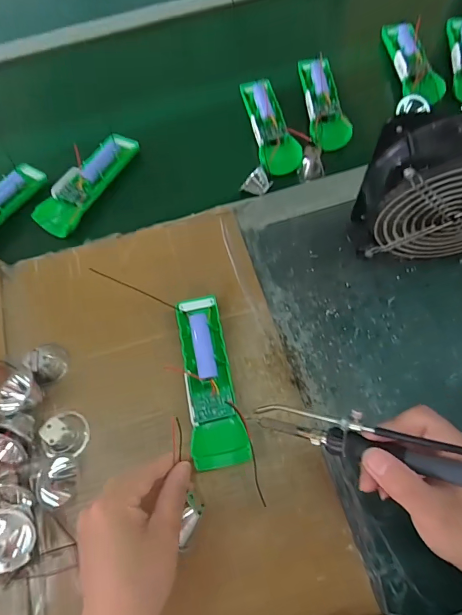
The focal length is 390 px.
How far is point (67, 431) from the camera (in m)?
0.337
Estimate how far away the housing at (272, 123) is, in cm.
49.0
